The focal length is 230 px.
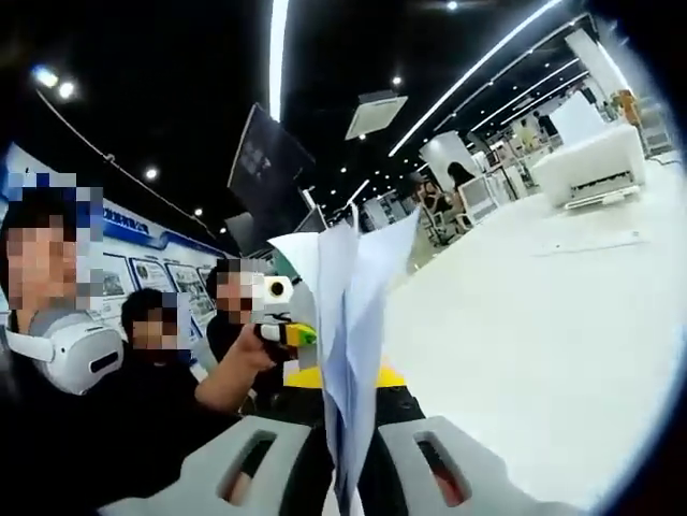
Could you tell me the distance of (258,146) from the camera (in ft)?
2.592

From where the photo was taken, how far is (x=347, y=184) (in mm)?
5357

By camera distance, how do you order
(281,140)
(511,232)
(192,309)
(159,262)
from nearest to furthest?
(511,232)
(281,140)
(159,262)
(192,309)

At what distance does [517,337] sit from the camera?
21.3 centimetres

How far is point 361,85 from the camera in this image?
2514mm

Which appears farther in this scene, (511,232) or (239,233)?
(239,233)

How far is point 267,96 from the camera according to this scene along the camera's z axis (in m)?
1.695

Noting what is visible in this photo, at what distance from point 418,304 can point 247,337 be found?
380 mm

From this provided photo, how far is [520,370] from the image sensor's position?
0.544ft

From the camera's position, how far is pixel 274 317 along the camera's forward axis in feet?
1.110

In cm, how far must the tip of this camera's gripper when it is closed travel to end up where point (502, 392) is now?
17.1

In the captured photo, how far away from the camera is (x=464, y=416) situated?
163 mm

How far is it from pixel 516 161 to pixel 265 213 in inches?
235.16

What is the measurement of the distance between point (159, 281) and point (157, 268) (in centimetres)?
18.4

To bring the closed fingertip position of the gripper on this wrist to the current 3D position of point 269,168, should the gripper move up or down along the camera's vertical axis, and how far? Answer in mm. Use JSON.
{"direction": "up", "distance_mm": 437}

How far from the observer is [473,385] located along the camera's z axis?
0.195 m

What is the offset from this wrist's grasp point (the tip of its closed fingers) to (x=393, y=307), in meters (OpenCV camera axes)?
(0.119, 0.069, 0.452)

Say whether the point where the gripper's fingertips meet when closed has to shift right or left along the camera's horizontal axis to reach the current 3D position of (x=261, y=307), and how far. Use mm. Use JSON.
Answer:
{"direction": "left", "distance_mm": 142}

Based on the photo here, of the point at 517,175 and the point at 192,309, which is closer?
the point at 192,309

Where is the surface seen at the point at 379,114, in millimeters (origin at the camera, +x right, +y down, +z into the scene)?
(556, -2307, 2993)

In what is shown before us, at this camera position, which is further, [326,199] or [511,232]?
[326,199]

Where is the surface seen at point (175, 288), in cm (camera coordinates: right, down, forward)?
(-199.9, 32.7, 212.3)

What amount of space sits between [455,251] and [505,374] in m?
0.624

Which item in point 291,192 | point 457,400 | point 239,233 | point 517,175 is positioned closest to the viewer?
point 457,400

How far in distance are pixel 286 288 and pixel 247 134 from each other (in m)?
0.766

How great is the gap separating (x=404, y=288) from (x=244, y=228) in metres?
1.428

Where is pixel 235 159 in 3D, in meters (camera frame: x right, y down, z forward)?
(-0.520, -0.486, 0.916)
